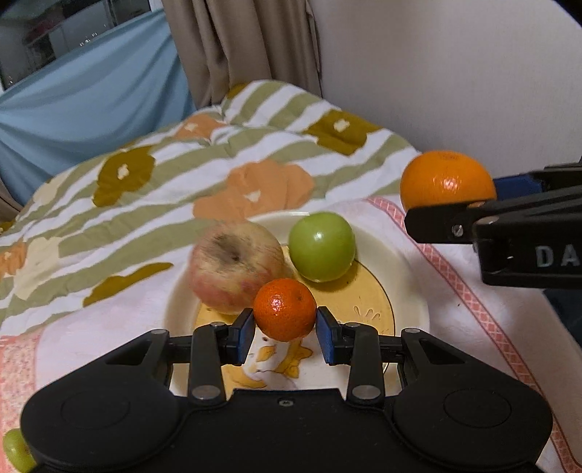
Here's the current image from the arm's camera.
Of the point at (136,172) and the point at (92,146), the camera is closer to the point at (136,172).
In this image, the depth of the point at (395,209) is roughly 27.7 cm.
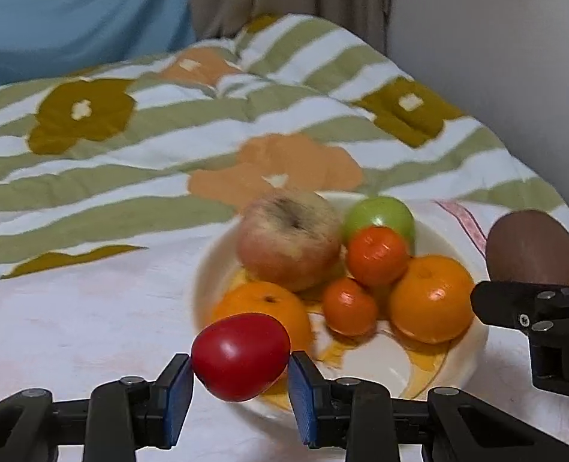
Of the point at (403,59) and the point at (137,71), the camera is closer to the point at (137,71).
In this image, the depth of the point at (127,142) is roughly 79.2 cm.
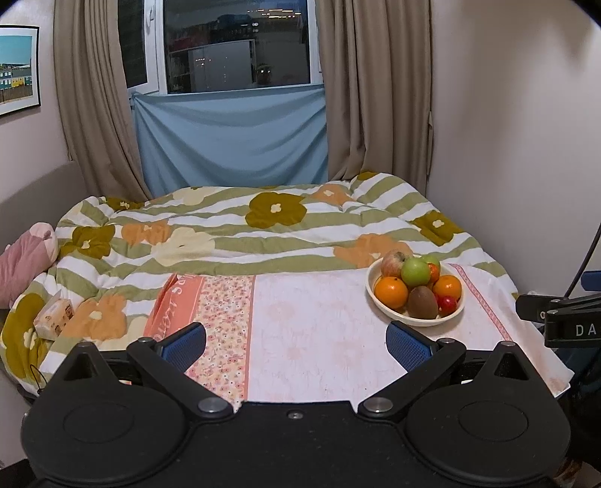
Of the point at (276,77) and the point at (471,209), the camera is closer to the point at (471,209).
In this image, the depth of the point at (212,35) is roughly 119.1 cm.
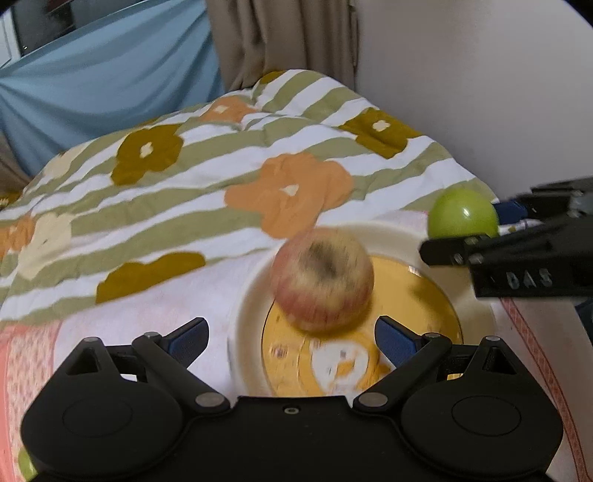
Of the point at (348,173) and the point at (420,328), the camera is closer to the point at (420,328).
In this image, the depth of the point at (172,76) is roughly 98.9 cm.
